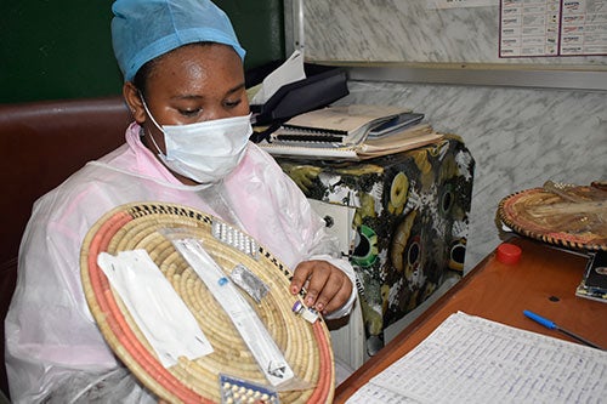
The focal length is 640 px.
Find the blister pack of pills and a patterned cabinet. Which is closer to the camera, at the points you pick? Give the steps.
Blister pack of pills: at (245, 392), depth ≈ 68.6 cm
Patterned cabinet: at (398, 222), depth ≈ 125.8 cm
Comparison: 68.6 < 125.8
Closer: blister pack of pills
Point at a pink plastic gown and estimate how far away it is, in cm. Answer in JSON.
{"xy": [61, 231], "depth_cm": 84.8}
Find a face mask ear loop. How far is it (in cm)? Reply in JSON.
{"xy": [152, 123], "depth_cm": 97.0}
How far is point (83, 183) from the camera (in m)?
0.904
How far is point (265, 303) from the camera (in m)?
0.808
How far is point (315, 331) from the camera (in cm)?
81.6
